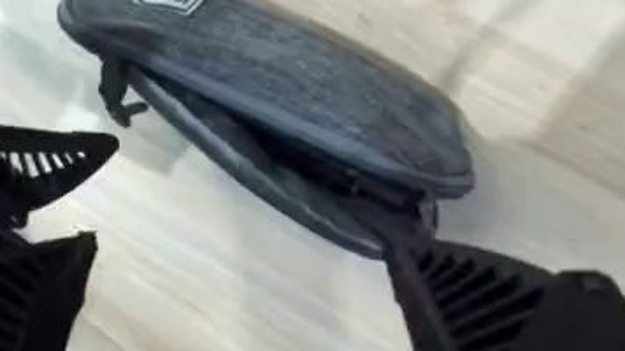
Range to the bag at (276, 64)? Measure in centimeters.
approx. 30.6cm
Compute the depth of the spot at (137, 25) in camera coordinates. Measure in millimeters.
approx. 321mm
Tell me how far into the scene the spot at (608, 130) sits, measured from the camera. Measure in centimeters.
approx. 33.4cm
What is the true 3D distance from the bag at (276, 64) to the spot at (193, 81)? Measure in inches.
approx. 1.6in
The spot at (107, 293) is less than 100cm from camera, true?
yep
